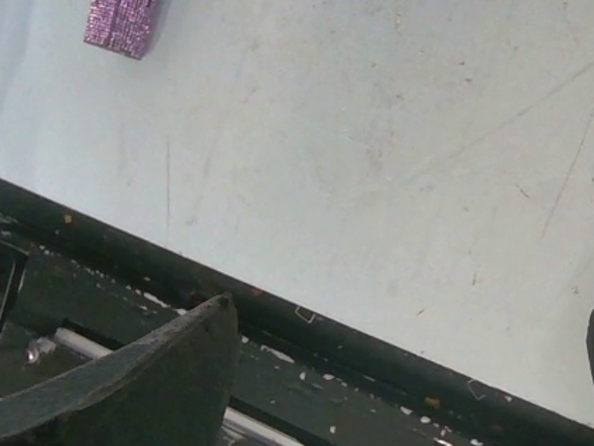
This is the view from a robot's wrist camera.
* **further back: point [510, 27] or point [144, 419]:** Point [510, 27]
* **measured depth of point [268, 418]:** 40 centimetres
* **viewer distance to point [542, 363]:** 33 centimetres
